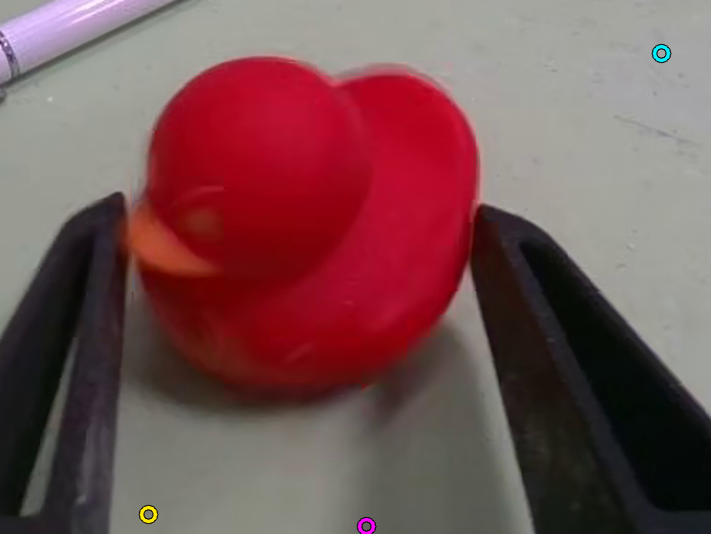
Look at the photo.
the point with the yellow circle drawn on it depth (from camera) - 13.6 cm.
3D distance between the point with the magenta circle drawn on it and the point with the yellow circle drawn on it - 3.3 cm.
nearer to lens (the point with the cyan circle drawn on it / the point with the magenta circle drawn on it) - The point with the magenta circle drawn on it.
